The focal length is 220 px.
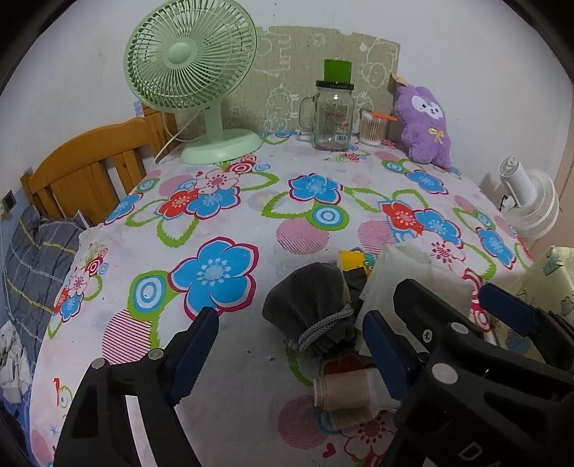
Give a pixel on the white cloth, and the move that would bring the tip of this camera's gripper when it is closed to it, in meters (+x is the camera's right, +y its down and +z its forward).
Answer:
[405, 273], offset (0.070, -0.021, -0.011)

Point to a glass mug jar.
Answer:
(332,115)

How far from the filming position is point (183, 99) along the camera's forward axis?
0.822 feet

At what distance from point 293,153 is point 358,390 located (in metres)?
0.383

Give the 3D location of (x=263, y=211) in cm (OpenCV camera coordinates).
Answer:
(-3.0, -4.5, 25.3)

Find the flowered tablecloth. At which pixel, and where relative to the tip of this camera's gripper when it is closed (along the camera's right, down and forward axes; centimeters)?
[222,216], offset (-7.7, -7.5, 11.8)

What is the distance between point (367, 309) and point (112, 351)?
0.203m

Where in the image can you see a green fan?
(194,72)

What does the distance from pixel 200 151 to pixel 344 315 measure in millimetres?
385

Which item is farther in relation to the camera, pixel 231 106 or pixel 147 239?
pixel 231 106

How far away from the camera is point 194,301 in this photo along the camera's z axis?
0.169m

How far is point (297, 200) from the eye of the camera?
10.58 inches

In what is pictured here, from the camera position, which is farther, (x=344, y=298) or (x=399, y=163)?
(x=399, y=163)

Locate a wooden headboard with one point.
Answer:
(83,172)

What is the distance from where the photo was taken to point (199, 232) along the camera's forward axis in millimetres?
228

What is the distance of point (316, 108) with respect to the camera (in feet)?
1.132

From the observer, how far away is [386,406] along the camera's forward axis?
0.322 feet

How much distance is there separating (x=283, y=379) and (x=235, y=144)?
38.7 cm

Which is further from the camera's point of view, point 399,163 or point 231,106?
point 231,106

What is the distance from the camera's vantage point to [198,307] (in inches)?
6.49

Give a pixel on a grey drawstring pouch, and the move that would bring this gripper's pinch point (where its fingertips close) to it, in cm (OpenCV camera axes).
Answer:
(309, 305), offset (1.2, -0.3, -0.6)

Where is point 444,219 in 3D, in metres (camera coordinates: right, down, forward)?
(0.215, -0.043, 0.249)

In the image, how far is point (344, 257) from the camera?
0.168 meters
